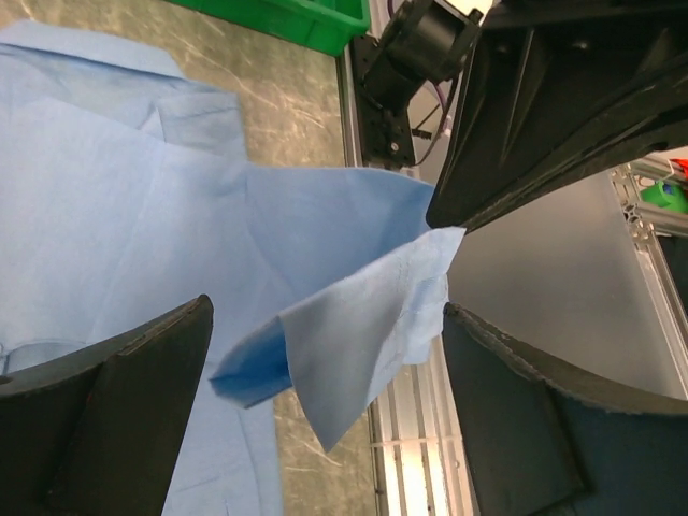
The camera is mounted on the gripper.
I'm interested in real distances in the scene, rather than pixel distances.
the spot at column 59, row 301 / the spot at column 458, row 32 distance	41.4 centimetres.
camera depth of the spot at column 468, row 446	12.0 centimetres.
sensor-to-spot at column 59, row 301 distance	29.2 centimetres.
